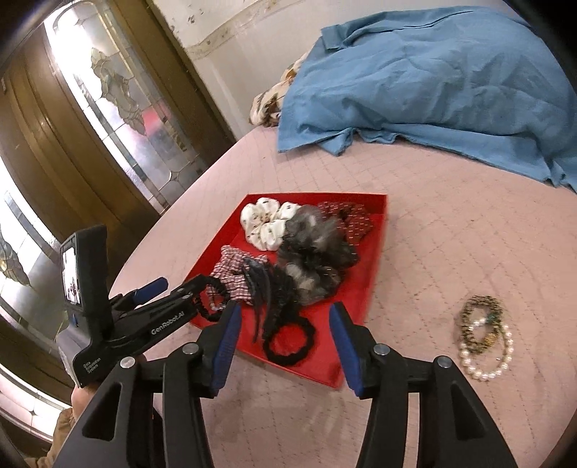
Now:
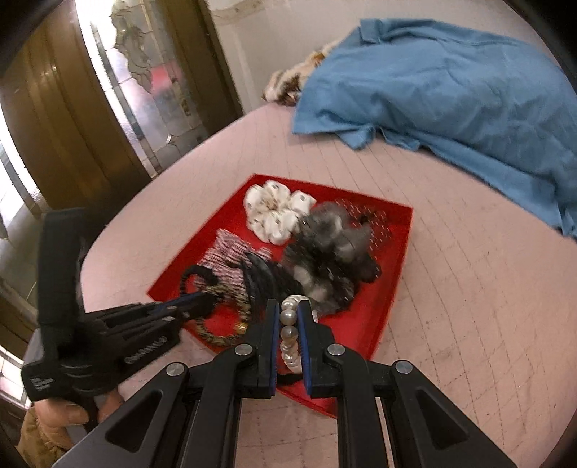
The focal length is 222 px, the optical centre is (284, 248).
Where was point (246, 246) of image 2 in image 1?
[246, 255]
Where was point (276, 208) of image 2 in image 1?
[269, 220]
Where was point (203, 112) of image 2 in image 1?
[198, 146]
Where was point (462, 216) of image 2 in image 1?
[443, 192]
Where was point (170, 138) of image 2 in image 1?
[171, 174]
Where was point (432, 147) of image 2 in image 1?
[407, 135]
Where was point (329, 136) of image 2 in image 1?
[312, 148]
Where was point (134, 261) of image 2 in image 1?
hidden
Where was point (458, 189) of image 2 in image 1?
[437, 168]
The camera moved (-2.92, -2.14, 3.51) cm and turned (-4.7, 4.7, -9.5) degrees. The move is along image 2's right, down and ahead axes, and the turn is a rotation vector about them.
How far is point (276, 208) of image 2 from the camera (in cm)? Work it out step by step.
Same point in image 1: (269, 220)
Lens distortion: small
With the camera's turn undone = (269, 220) rotated by (4.7, -4.7, 9.5) degrees = (257, 197)
Shift in x = 257 − 276 = -19 px
Pixels from centre = 257 − 284 = -27 px
Depth = (focal length × move right − pixels from centre × move ahead) / shift = (222 × (-2.92) − (-27) × 3.51) / (-19) = (-648.24 − (-94.77)) / (-19) = -553.47 / (-19) = 29.1 cm
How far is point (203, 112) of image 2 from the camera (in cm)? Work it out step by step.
Same point in image 1: (198, 146)
Lens distortion: too large to triangulate
Depth by eye ≈ 85.1 cm
